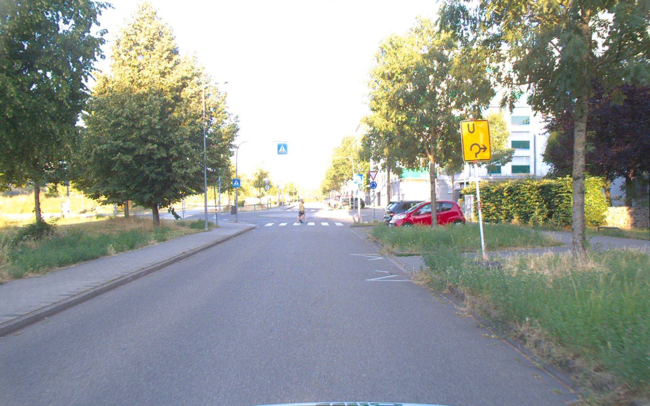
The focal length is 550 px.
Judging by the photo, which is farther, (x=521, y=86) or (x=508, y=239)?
(x=508, y=239)

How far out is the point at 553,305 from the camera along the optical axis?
5942mm

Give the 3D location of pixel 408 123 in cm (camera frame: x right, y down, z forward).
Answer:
(301, -280, 2111)

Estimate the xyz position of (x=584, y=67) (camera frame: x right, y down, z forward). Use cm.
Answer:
(424, -210, 913)

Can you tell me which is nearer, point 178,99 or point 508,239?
point 508,239

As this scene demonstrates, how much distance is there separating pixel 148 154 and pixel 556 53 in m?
22.0

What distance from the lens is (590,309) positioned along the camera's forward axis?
5594 mm

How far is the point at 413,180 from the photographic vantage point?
66303 millimetres

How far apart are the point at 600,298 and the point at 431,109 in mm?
15138

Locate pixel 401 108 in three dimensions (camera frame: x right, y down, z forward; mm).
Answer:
(3056, -3762, 23625)

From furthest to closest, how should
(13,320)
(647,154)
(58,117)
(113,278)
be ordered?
(647,154) → (58,117) → (113,278) → (13,320)

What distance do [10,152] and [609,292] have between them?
11.5 metres

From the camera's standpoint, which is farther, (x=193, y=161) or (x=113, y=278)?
(x=193, y=161)

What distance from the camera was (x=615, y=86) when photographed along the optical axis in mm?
10312

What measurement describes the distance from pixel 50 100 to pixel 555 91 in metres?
9.65

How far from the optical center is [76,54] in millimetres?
10862

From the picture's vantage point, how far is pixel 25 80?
1033 centimetres

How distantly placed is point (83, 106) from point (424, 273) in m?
8.59

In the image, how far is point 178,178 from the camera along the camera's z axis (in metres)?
27.1

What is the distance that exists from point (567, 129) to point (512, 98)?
1336cm

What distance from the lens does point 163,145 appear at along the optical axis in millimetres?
27113

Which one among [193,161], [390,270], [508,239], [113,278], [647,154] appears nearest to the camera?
[113,278]

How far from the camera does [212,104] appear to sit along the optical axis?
1135 inches
